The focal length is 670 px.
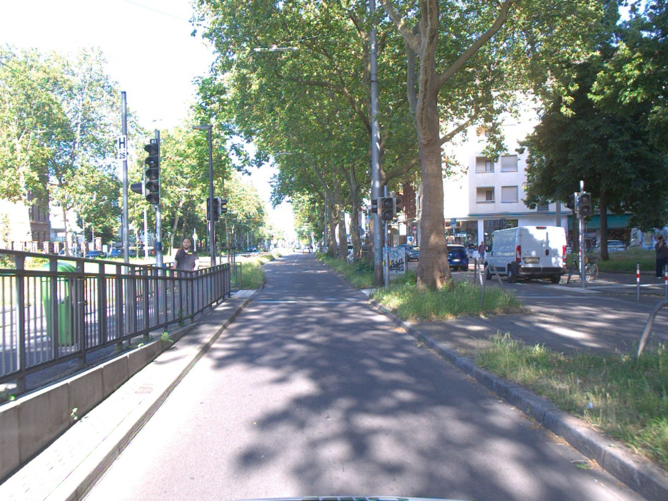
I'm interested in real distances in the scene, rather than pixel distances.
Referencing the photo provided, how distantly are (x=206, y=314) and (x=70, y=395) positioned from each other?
32.6 ft

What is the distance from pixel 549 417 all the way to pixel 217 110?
950 inches

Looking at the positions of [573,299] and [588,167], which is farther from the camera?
[588,167]

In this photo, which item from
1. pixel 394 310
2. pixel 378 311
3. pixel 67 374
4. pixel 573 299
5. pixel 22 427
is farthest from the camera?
pixel 573 299

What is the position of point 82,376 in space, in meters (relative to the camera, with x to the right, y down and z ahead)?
(-2.18, 1.05, 5.83)

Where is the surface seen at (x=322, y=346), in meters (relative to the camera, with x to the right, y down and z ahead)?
(-0.18, 1.49, 10.99)

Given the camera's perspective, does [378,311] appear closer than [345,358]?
No

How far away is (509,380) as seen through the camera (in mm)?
7429

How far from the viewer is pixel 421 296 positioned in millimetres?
14832

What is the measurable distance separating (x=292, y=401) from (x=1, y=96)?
63.0 m

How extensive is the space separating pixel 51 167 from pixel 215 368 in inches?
2436

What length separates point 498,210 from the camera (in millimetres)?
67218

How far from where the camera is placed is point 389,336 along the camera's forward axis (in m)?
12.4

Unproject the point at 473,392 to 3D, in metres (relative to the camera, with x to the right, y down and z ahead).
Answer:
(1.52, 1.48, 7.41)

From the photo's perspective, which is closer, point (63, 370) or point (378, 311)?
point (63, 370)

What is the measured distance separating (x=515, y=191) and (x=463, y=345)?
2340 inches

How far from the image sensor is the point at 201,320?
13.8 m

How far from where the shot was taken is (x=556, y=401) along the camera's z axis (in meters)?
6.31

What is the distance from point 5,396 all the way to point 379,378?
476 cm

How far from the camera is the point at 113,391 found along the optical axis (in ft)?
21.6

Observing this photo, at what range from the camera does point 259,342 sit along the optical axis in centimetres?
1136

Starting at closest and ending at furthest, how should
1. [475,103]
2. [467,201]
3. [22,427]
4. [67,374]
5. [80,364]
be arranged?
[22,427] → [67,374] → [80,364] → [475,103] → [467,201]

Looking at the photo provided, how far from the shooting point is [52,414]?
16.2 ft
